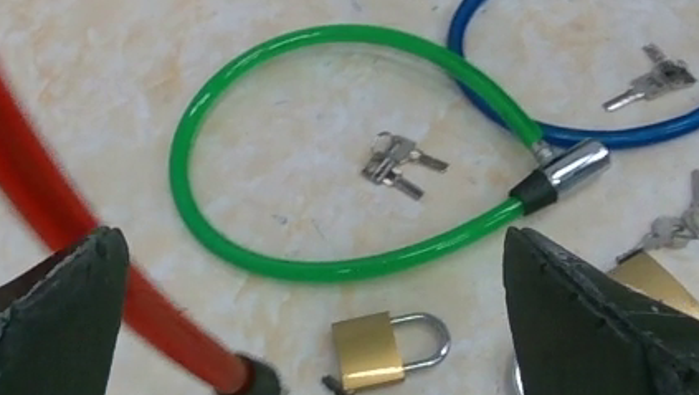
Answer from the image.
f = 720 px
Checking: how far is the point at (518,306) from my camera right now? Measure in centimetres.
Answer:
Looks like 13.9 centimetres.
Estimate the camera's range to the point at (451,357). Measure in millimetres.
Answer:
That's 374 millimetres.
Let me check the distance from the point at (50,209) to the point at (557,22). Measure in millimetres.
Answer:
They're about 421 millimetres apart.
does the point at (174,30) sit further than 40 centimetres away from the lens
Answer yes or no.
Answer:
Yes.
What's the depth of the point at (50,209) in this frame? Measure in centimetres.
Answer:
It's 13.8 centimetres away.
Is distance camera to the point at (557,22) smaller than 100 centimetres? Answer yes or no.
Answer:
Yes.
